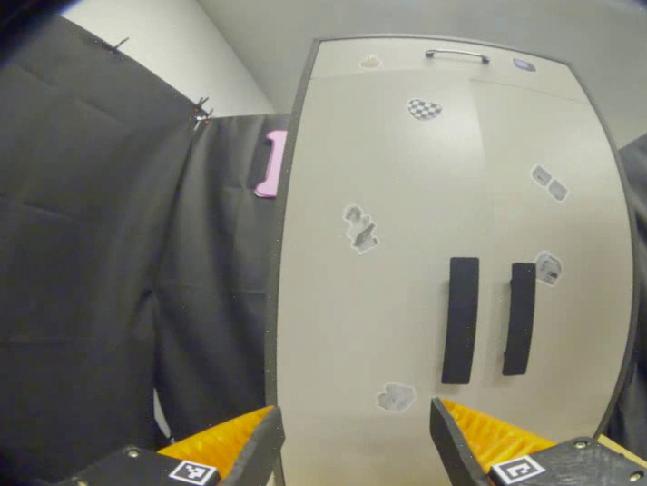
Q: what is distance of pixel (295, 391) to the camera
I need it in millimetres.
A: Estimated at 338 millimetres.
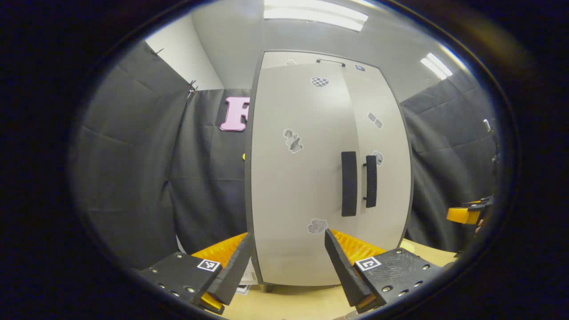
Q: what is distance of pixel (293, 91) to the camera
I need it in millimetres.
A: Estimated at 369 millimetres.
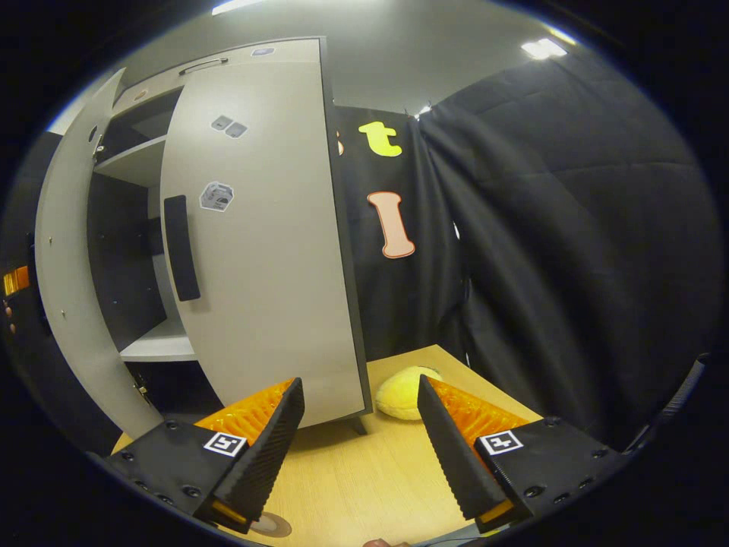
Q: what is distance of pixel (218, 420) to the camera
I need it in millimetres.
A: Estimated at 76 millimetres.
